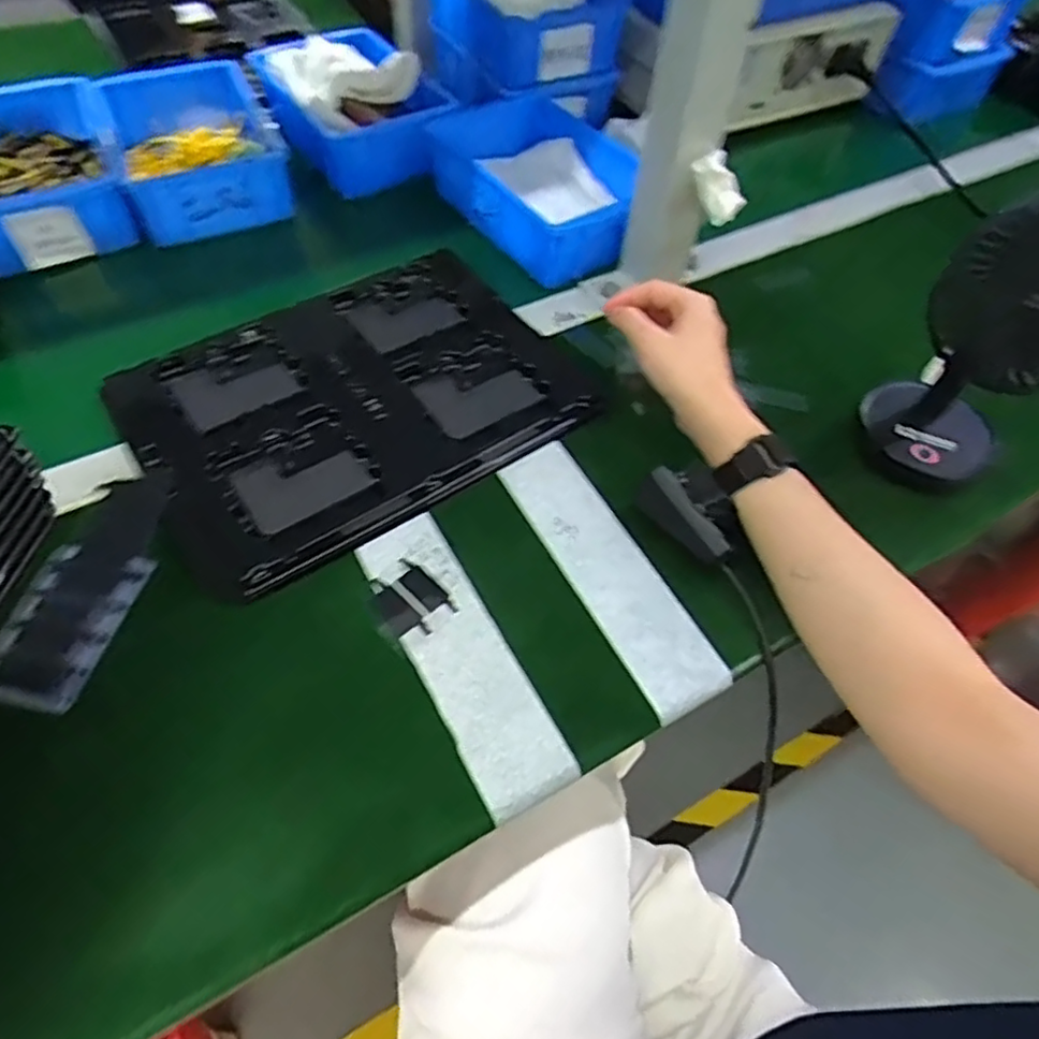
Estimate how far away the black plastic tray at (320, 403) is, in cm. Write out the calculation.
Opposite edges: (179, 550), (563, 351)
Physical size ~ 31.4 cm
Apparent size = sqrt((563 - 179)**2 + (550 - 351)**2) = 433 px
Focal length ~ 690 px
Depth = focal length * physical size / apparent size = 690 * 31.4 / 433 = 50.0 cm
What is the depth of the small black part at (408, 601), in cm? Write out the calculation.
Opposite edges: (379, 631), (444, 586)
Physical size ~ 4.8 cm
Apparent size = sqrt((444 - 379)**2 + (631 - 586)**2) = 79 px
Depth = focal length * physical size / apparent size = 690 * 4.8 / 79 = 41.9 cm
